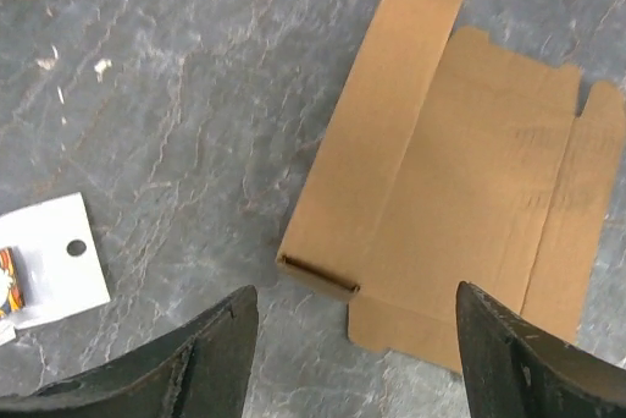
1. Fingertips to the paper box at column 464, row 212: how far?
approx 10.1cm
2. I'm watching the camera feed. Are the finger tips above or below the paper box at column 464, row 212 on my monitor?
In the frame, the finger tips are below the paper box at column 464, row 212.
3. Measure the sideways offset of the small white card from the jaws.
13.7cm to the left, more or less.
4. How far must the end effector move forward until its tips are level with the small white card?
Close to 3.7cm.
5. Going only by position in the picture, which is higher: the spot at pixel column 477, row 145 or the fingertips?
In the picture, the spot at pixel column 477, row 145 appears higher than the fingertips.
